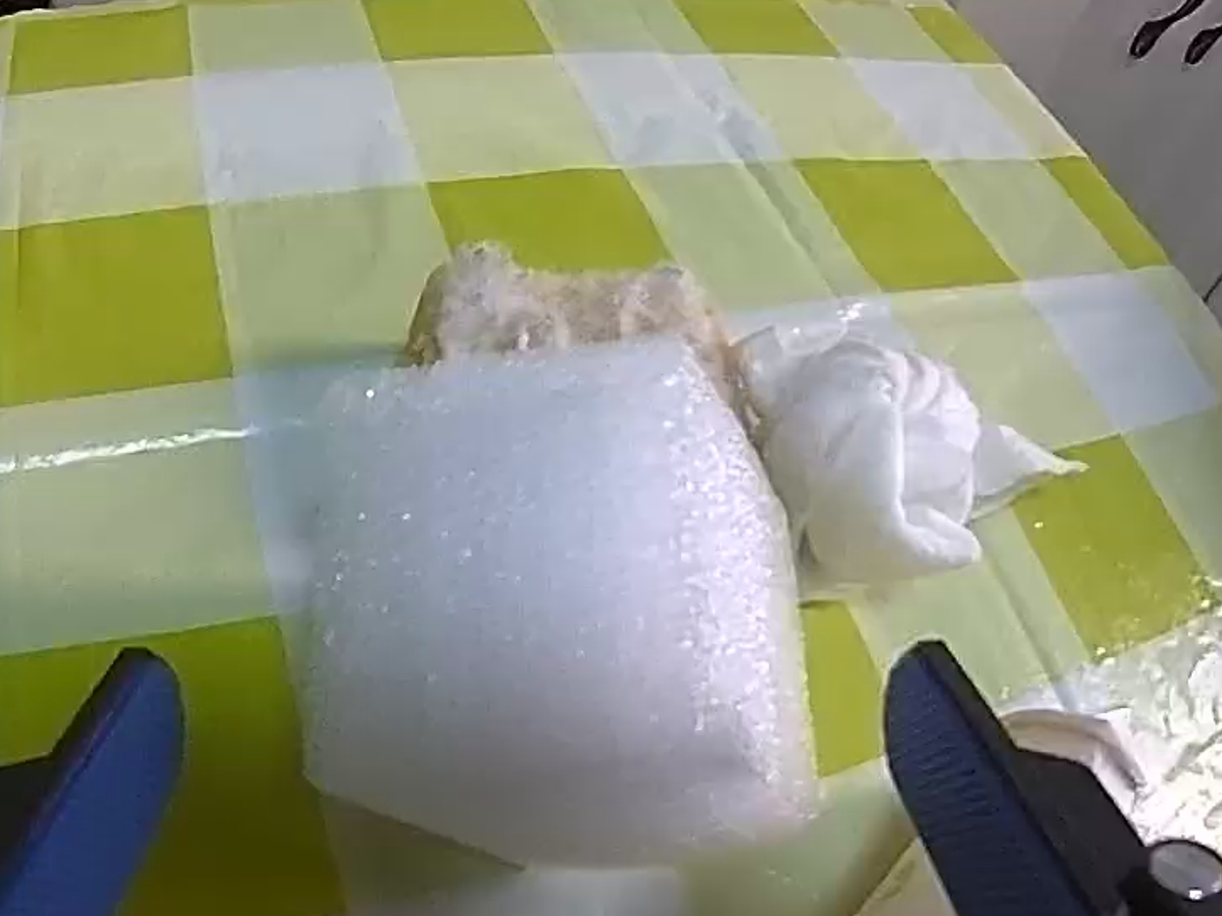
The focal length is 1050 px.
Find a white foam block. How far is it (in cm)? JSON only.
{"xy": [540, 582], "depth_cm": 12.8}
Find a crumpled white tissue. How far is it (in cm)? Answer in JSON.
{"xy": [879, 463], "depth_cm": 18.5}
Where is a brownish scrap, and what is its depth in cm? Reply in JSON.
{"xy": [540, 303], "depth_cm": 20.7}
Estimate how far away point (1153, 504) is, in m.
0.247
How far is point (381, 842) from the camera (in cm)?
16.5
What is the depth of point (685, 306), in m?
0.216
